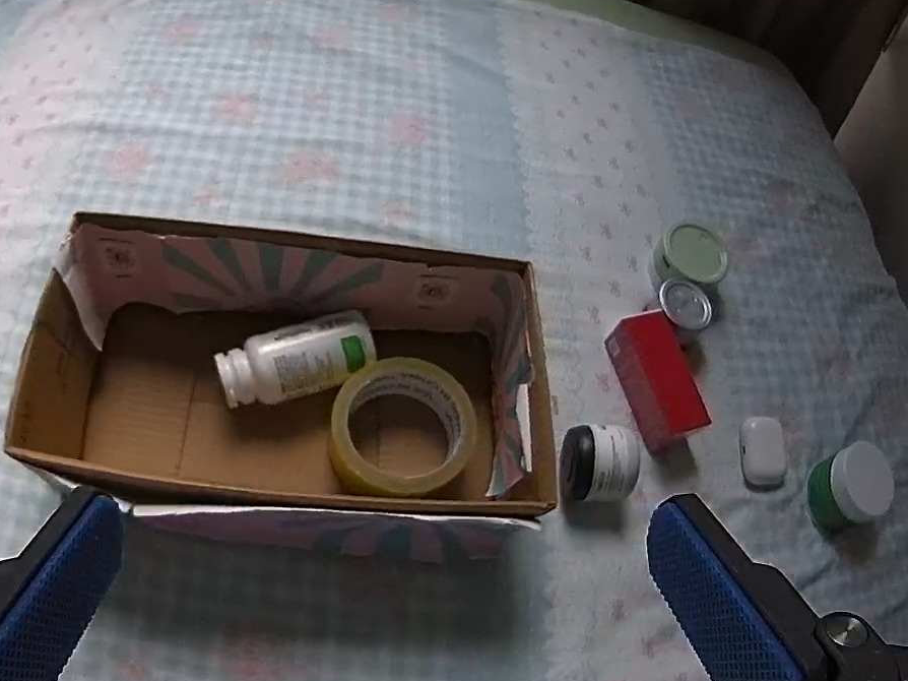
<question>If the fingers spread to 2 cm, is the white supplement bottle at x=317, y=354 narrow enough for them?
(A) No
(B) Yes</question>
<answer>A</answer>
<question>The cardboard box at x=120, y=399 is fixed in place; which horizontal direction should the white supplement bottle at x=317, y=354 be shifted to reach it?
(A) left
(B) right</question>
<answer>A</answer>
